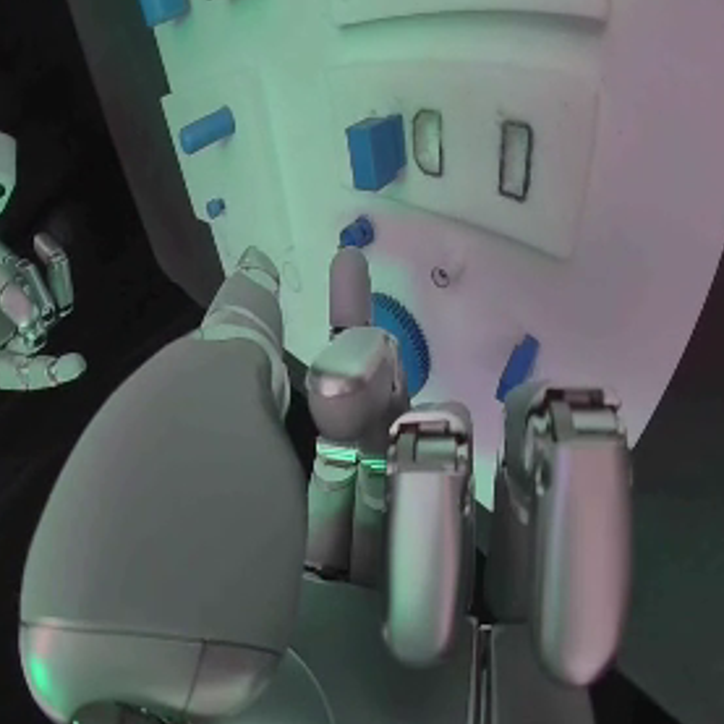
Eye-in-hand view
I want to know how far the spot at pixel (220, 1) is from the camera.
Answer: I'd estimate 15.9 cm.
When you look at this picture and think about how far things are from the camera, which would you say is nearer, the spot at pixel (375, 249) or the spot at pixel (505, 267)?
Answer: The spot at pixel (505, 267), by the look of it.
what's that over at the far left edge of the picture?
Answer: it's another robotic hand, partly cut off by the edge of the picture.
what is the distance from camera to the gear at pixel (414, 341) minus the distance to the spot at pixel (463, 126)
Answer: Around 7.7 cm deeper.
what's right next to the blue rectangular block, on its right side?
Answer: a dark-outlined slot with angled corners on one side is just to the right of the blue block.
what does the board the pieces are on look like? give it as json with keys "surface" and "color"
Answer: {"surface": "board with raised panels and cutouts", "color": "white, tinted green and pink by the light"}
